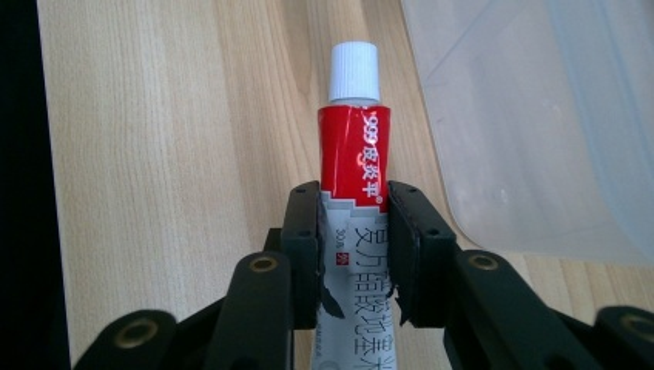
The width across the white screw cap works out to 0.01 m.
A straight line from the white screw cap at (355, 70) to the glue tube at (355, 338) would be 0.07 m long.
